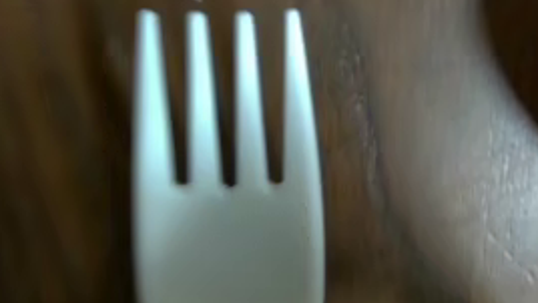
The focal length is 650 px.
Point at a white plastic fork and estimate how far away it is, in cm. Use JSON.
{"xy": [229, 251], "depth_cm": 9.0}
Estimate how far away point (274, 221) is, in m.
0.09
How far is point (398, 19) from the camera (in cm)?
8.4
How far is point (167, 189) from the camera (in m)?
0.09
